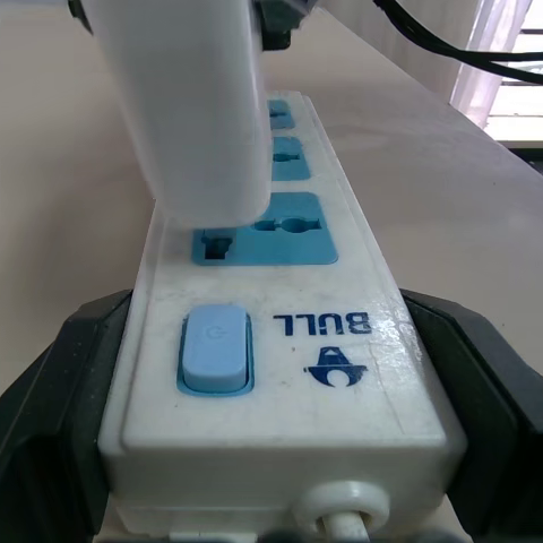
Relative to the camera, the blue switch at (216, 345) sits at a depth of 7.6 cm.
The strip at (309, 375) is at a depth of 7.5 cm.
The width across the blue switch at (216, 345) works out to 1.1 cm.
